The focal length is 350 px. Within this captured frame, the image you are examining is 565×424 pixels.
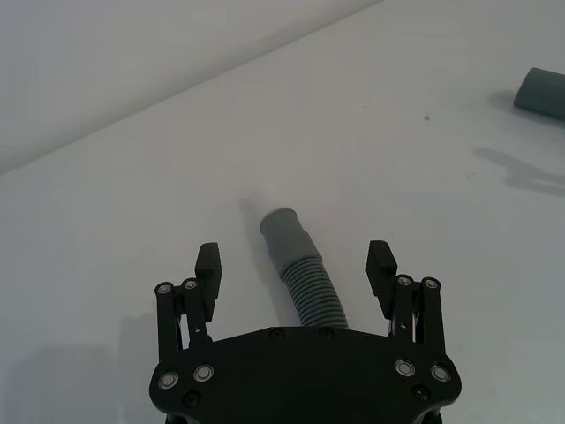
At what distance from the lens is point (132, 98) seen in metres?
0.342

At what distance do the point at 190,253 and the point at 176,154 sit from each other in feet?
0.328

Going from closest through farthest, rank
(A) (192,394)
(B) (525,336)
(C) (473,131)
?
(A) (192,394) → (B) (525,336) → (C) (473,131)

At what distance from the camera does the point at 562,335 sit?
0.182 m

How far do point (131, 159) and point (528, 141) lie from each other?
12.88 inches

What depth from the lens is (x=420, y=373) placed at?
3.97 inches

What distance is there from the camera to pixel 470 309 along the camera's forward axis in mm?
191

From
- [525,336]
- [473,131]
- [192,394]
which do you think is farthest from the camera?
[473,131]

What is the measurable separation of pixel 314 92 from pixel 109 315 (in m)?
0.240

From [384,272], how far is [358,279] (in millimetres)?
59

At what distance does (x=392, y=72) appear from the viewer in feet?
1.032

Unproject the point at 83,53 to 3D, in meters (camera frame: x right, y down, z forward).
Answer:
(-0.170, -0.137, 0.294)

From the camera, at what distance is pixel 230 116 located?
31.6cm

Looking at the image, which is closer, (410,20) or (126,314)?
(126,314)

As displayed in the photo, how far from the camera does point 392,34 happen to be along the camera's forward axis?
1.157ft

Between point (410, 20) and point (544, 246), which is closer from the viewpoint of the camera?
point (544, 246)

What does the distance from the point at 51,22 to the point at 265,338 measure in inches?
11.78

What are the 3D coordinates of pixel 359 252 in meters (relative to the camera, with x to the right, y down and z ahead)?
(0.049, 0.024, 0.218)

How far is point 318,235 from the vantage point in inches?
8.89

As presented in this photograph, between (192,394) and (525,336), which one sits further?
(525,336)

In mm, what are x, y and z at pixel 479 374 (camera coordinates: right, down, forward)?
(99, 80, 172)

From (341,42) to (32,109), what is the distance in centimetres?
29.2

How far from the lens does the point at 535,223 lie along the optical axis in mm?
221
